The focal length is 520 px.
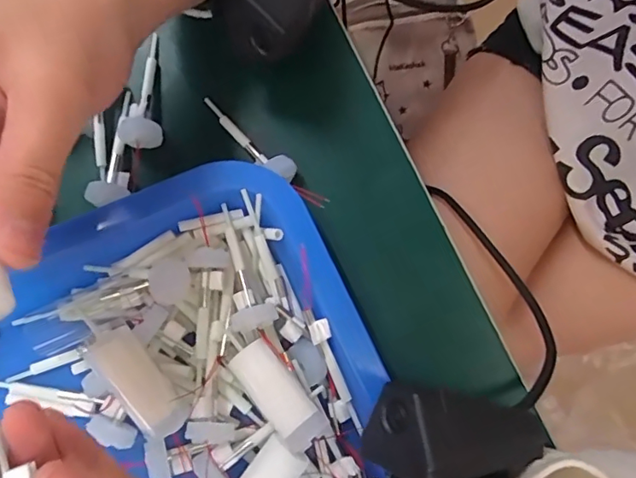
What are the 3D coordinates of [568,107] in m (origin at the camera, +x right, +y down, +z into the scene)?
(0.172, -0.090, 0.358)

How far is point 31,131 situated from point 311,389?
0.509ft

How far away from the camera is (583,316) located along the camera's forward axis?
430mm

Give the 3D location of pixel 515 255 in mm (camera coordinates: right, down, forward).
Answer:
(146, 12, 387)

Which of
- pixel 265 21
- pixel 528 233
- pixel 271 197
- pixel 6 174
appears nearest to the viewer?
pixel 6 174

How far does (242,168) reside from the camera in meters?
0.24

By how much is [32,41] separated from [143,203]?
8.8 centimetres

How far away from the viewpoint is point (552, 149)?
0.38 m

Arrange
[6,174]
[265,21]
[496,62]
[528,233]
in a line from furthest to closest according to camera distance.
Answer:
[496,62]
[528,233]
[265,21]
[6,174]

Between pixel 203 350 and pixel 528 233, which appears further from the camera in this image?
pixel 528 233

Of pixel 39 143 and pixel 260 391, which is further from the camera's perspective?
pixel 260 391

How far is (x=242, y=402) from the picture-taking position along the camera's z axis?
0.785 feet

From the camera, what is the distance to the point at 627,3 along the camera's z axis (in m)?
0.30

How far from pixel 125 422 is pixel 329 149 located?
160 mm

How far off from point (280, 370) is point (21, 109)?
137 millimetres

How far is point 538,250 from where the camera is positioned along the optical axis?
1.300 ft

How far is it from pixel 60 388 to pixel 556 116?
34.7cm

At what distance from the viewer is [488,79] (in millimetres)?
418

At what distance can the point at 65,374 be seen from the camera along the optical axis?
238mm

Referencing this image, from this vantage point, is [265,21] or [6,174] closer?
[6,174]

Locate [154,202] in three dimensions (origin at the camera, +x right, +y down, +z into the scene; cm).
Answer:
(-7.4, -1.6, 23.3)

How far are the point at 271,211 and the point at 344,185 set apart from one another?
0.157 feet

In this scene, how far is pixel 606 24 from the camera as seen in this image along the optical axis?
312 millimetres
